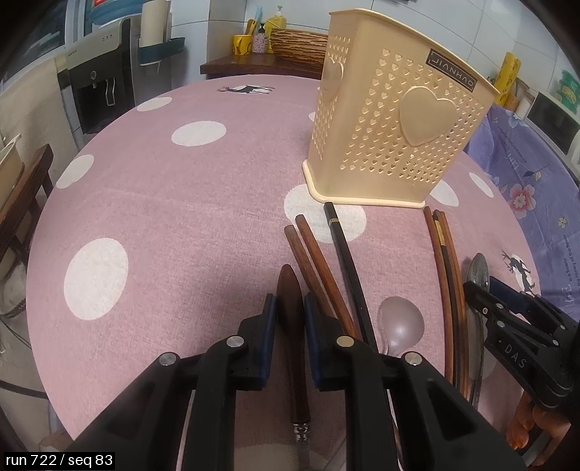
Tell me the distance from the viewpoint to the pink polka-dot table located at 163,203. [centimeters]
16.3 centimeters
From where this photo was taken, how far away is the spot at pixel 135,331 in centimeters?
10.4 centimeters
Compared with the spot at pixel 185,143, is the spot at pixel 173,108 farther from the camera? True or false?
true
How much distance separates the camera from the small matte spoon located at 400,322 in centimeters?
13.3 centimeters
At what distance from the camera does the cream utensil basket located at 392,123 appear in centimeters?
12.6 centimeters
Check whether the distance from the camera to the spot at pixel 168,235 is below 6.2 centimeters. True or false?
false
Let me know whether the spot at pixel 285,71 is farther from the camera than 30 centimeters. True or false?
true
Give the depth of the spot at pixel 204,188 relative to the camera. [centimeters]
17.8 centimeters
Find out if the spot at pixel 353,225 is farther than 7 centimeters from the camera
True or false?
true
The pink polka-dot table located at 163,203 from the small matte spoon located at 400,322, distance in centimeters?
20.5 centimeters
